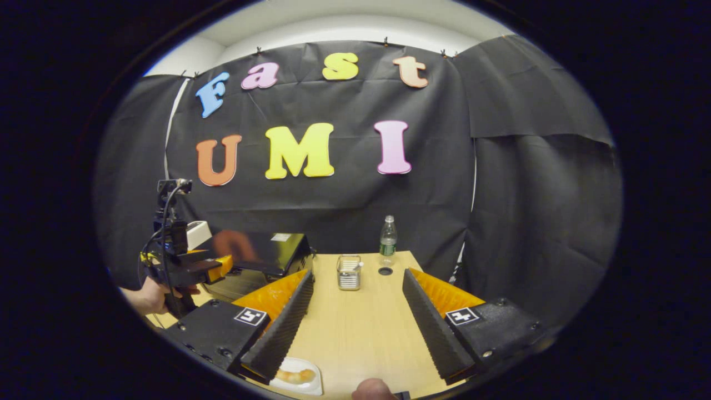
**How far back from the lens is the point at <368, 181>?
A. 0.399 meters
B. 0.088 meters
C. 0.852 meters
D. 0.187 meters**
C. 0.852 meters

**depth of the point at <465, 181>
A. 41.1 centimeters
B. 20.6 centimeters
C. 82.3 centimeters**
C. 82.3 centimeters

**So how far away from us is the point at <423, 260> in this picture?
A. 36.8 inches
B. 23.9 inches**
A. 36.8 inches

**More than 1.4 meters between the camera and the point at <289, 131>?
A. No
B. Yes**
A. No

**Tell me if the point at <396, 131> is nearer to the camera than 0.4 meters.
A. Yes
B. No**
B. No

